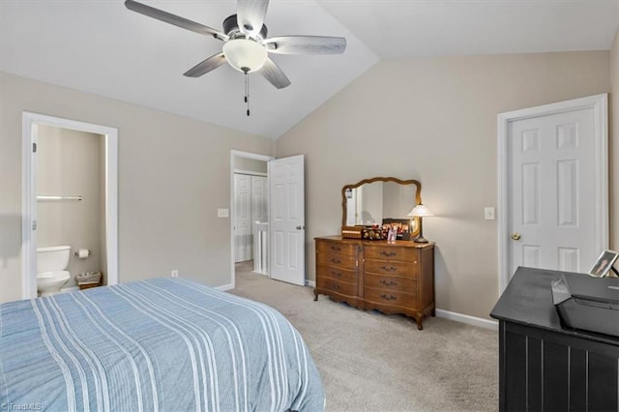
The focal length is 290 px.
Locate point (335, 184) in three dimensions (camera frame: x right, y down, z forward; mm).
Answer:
(374, -318, 4164)

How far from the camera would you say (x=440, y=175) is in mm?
3180

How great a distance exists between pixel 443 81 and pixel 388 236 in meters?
1.82

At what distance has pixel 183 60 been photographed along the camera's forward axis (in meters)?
2.97

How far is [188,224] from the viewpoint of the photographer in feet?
12.5

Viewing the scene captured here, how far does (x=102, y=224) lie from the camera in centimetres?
409

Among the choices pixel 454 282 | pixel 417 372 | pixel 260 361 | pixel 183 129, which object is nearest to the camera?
pixel 260 361

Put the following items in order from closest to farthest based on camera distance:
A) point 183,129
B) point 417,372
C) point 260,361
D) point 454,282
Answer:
1. point 260,361
2. point 417,372
3. point 454,282
4. point 183,129

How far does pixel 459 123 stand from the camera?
3.03 m

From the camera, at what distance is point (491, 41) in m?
2.55

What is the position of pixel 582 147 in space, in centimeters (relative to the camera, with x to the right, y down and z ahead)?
(230, -49, 240)

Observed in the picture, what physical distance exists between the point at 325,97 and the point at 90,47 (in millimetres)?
2721

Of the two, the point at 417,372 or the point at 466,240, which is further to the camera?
the point at 466,240

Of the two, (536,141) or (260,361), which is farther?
(536,141)

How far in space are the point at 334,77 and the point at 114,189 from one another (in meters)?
2.98

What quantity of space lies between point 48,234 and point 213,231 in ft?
6.80

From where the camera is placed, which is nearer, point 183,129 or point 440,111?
point 440,111

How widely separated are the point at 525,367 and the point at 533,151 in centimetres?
235

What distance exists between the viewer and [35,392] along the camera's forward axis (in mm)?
847

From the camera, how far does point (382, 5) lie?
7.77ft

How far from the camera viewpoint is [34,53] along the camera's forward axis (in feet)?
8.11

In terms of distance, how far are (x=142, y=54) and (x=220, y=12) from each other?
0.91 meters

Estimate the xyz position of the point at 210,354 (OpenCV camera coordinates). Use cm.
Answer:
(-41, 62, 119)
